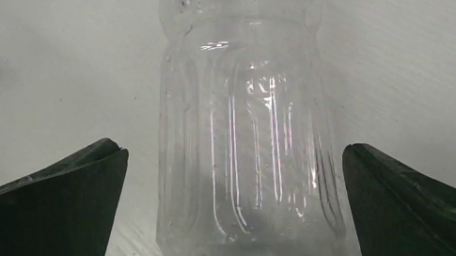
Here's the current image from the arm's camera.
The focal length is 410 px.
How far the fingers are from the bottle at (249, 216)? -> It measures 0.031 meters.
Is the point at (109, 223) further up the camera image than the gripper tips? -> No.
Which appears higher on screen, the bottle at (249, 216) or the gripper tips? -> In the image, the gripper tips appear higher than the bottle at (249, 216).
